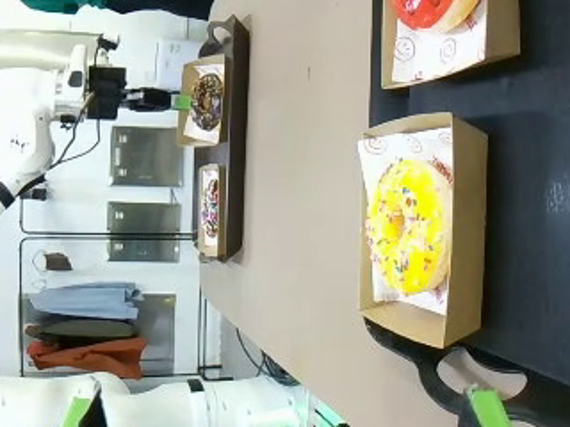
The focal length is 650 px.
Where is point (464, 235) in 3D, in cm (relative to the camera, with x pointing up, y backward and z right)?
(-1.3, -38.1, 10.8)

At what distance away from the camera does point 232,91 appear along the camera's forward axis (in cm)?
95.2

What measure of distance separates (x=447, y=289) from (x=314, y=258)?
0.311m

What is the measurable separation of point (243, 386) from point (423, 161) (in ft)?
2.639

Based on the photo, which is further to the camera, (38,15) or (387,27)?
(38,15)

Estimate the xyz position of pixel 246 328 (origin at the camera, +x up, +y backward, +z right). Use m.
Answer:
(-0.168, -0.933, -0.056)

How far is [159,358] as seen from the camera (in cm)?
434.9

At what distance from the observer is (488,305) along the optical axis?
386mm

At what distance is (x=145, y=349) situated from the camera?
4326mm

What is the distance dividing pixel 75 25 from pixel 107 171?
1044mm

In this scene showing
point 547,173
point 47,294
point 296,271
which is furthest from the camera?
point 47,294

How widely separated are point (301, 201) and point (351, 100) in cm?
16.2

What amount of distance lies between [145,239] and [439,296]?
4.119m

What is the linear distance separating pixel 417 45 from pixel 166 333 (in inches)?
164.13

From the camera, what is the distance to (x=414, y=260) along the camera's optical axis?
1.348 feet

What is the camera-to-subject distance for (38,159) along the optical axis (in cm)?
102.1

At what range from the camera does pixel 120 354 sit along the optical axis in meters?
4.121

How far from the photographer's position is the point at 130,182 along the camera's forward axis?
4343 mm

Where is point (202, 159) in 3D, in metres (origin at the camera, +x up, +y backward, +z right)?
(0.099, -1.171, -0.151)

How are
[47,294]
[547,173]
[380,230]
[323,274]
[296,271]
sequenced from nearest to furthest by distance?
[547,173] < [380,230] < [323,274] < [296,271] < [47,294]

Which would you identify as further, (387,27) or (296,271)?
(296,271)

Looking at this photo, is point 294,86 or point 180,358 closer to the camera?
point 294,86

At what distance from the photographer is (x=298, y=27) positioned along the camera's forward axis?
74.8 centimetres
